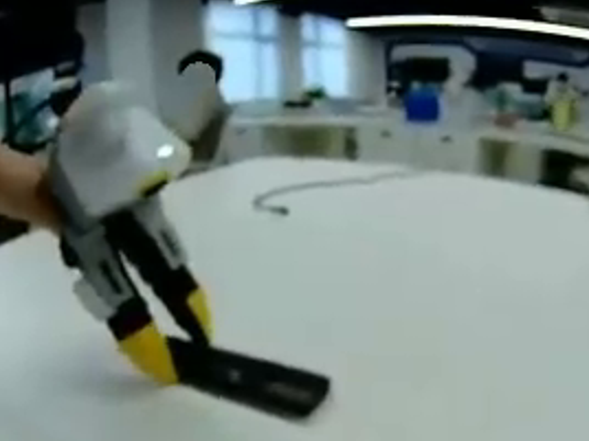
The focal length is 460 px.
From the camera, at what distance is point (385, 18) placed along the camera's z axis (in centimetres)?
506.9

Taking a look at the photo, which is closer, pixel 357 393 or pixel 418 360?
pixel 357 393

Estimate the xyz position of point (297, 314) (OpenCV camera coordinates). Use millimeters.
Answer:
(3, 82, 399)

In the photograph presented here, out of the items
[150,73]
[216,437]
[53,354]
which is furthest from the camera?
[150,73]

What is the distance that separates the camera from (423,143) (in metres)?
2.69

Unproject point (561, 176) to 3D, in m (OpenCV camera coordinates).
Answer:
(1.715, -0.397, 2.710)

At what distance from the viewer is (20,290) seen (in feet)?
1.72

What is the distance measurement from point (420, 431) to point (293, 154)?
3194mm

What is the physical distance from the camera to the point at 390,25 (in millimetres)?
5116

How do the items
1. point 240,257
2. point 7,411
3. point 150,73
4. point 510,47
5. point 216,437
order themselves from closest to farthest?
point 216,437 < point 7,411 < point 240,257 < point 150,73 < point 510,47

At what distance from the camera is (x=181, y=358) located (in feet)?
1.04

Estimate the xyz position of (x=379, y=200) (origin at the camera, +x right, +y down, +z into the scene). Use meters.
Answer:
(0.143, -0.037, 0.793)

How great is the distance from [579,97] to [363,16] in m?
2.55

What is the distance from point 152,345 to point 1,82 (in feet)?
6.17

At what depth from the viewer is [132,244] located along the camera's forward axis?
0.33 m

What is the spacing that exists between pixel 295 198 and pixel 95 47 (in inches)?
144.59

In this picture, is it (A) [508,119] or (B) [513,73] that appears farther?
(B) [513,73]

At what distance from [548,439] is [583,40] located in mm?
5297

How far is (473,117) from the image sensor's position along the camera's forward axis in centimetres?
312.4

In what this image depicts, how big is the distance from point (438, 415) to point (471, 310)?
15.8 centimetres

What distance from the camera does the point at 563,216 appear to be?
739mm

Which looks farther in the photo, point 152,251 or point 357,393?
point 152,251

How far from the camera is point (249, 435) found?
0.25 m
